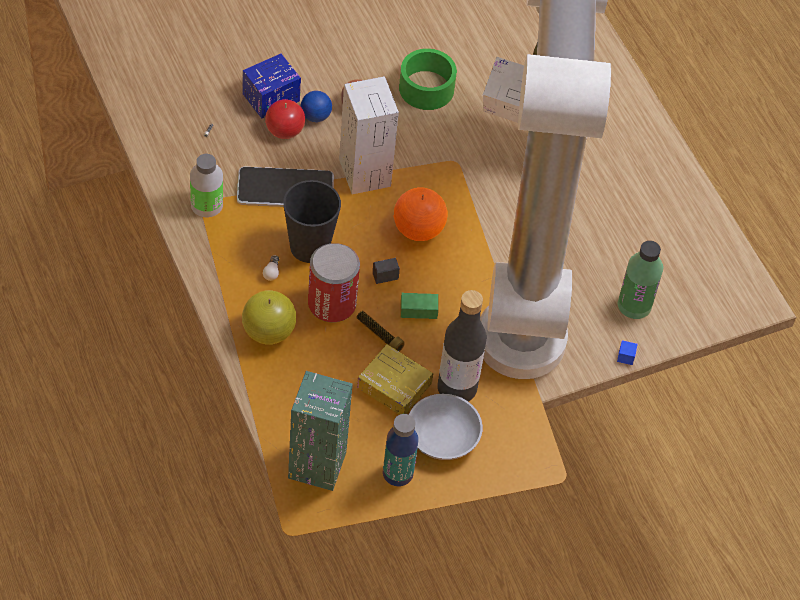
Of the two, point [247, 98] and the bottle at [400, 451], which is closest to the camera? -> bottle at [400, 451]
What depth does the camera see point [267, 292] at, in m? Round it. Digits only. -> 3.1
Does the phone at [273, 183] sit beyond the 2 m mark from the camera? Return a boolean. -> true
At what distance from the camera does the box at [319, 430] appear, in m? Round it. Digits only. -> 2.8
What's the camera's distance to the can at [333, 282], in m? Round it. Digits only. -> 3.0
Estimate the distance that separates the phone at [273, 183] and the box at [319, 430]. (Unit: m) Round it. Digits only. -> 0.6
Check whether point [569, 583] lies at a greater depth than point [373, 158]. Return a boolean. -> true
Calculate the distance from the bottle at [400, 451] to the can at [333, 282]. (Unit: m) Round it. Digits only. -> 0.3
